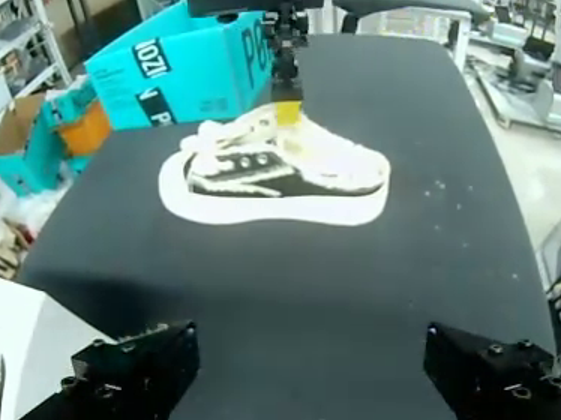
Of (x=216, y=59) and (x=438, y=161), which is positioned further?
(x=216, y=59)

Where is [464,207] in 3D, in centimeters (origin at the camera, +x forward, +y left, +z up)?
(31.4, -20.6, 0.4)

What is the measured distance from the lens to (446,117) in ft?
1.411

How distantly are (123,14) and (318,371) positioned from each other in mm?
4243

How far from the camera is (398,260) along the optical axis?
0.942 feet

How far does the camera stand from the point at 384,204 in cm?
33.4

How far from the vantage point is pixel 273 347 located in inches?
9.94

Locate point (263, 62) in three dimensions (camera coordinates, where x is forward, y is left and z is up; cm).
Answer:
(53.8, 3.7, 27.1)

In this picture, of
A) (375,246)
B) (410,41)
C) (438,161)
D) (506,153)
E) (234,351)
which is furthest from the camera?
(506,153)

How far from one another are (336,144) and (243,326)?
20.4 centimetres

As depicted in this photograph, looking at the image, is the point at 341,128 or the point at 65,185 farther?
the point at 65,185

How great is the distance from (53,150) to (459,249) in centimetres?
185.8

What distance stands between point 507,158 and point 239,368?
1711 millimetres

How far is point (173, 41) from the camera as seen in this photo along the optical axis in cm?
39.8

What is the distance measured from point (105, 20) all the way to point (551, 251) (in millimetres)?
4365

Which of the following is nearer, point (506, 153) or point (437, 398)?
point (437, 398)

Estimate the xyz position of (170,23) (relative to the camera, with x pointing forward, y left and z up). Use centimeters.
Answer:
(65.2, 28.3, 45.9)

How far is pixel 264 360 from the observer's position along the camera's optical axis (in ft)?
0.805

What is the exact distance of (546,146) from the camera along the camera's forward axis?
4.525 feet

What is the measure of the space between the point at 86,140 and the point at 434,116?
160.4cm

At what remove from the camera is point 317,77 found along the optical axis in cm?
55.9

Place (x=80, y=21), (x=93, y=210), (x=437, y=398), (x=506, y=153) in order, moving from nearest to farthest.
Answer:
1. (x=437, y=398)
2. (x=93, y=210)
3. (x=506, y=153)
4. (x=80, y=21)

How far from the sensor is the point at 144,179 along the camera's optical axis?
43.5 centimetres
